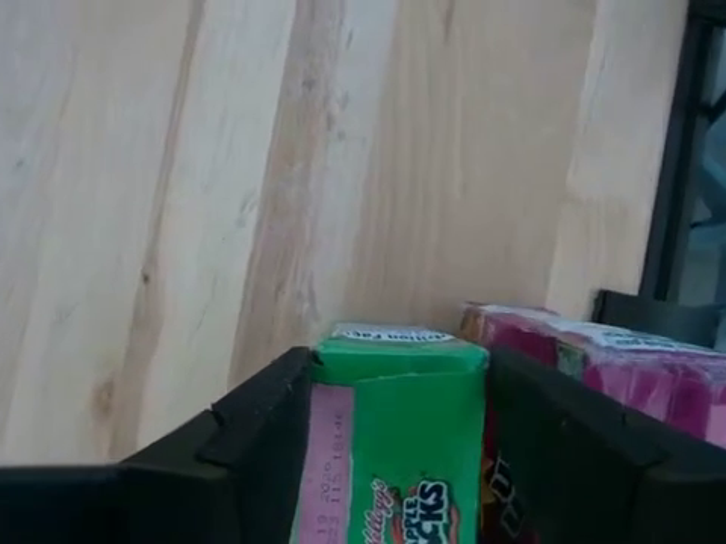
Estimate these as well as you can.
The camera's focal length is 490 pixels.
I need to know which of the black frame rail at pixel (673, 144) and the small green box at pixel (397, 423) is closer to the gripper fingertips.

The small green box.

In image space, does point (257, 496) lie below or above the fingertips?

Below.

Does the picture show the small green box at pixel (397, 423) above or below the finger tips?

Below.

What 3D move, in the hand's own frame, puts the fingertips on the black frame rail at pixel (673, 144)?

146 mm to the right, 36 mm up and 148 mm forward.

